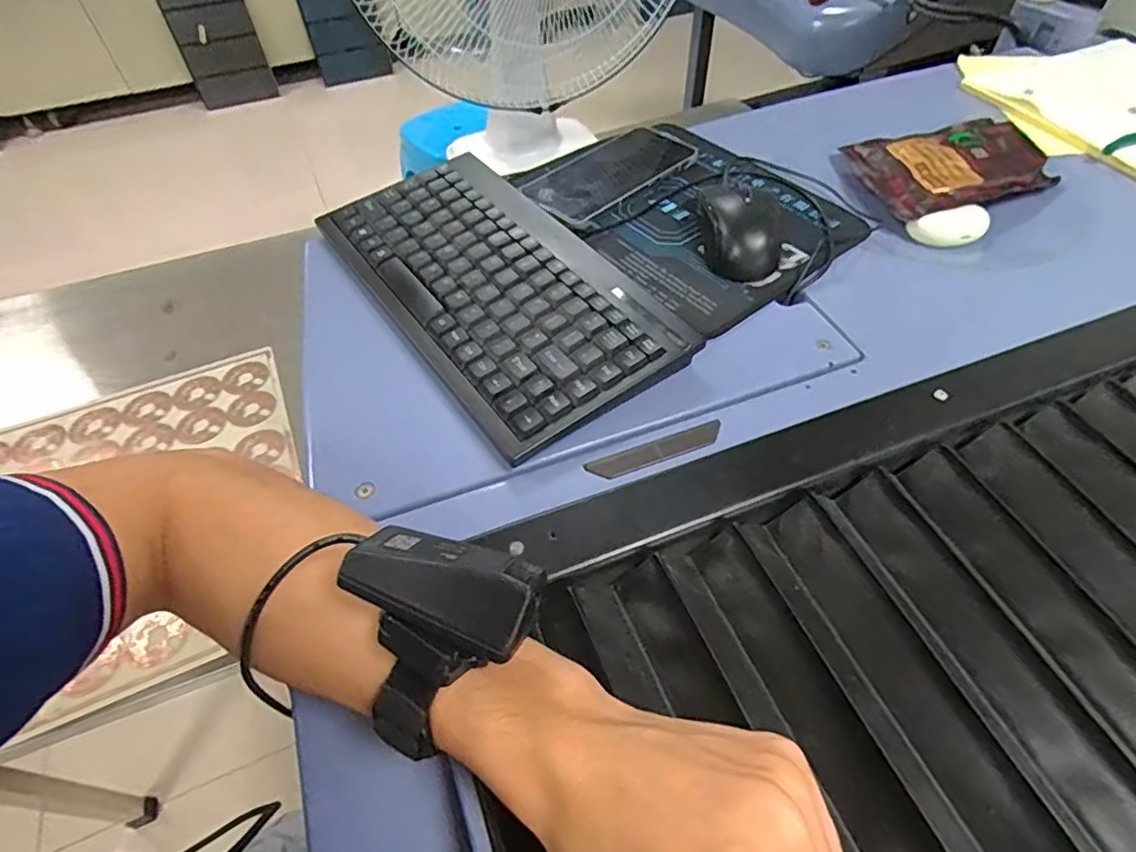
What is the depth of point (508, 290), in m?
0.417
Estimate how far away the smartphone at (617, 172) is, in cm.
52.6
